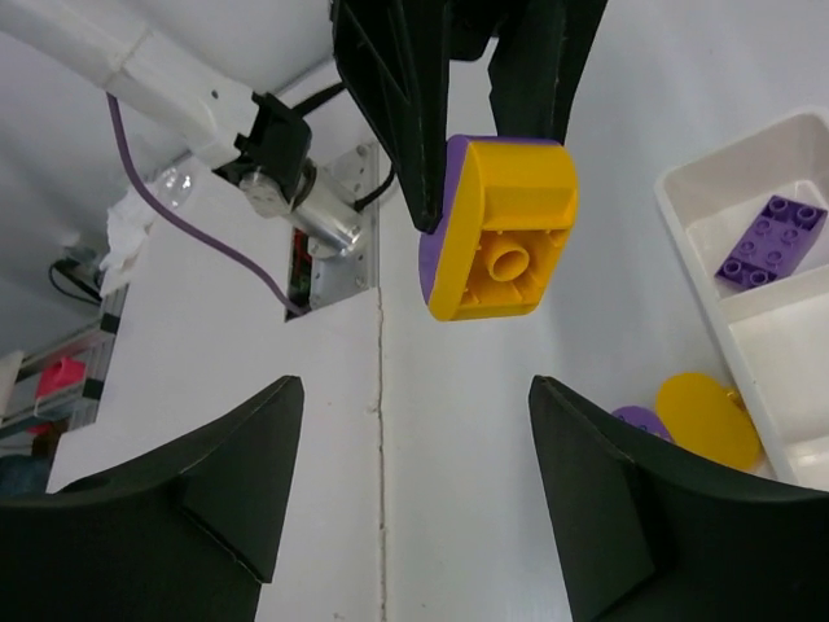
Q: lateral offset of the purple lego at (784, 232) from the end effector's fingertips. Round it. Answer in a sentence.

It's 9 inches right.

